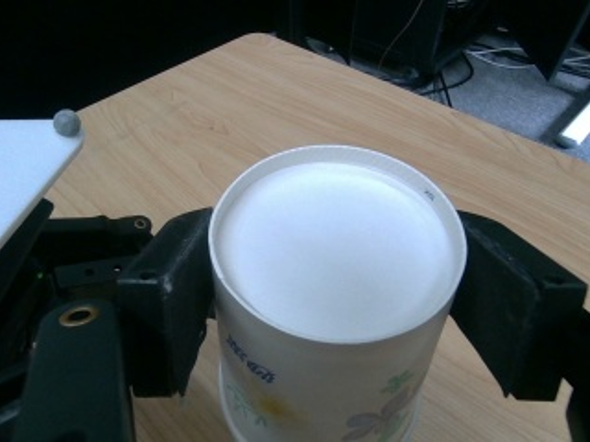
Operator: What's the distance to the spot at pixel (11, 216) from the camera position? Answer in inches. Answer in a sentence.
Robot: The spot at pixel (11, 216) appears at a camera distance of 3.5 inches.
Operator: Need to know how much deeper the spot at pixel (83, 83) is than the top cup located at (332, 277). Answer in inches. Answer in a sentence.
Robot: Measured from the camera, the spot at pixel (83, 83) sits behind the top cup located at (332, 277) by 43.8 inches.
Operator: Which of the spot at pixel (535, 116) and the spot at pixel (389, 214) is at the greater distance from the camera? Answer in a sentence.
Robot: For the spot at pixel (535, 116) versus the spot at pixel (389, 214), the deeper object is the spot at pixel (535, 116).
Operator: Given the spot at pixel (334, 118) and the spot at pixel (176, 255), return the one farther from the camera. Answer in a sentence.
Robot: Looking at the spot at pixel (334, 118) and the spot at pixel (176, 255), the one further back is the spot at pixel (334, 118).
